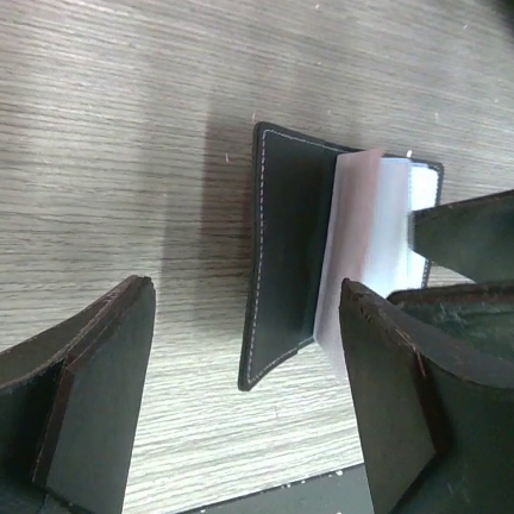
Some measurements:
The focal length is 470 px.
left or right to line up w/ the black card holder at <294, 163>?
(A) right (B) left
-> A
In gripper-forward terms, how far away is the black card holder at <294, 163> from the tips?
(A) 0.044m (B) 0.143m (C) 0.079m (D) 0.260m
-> C
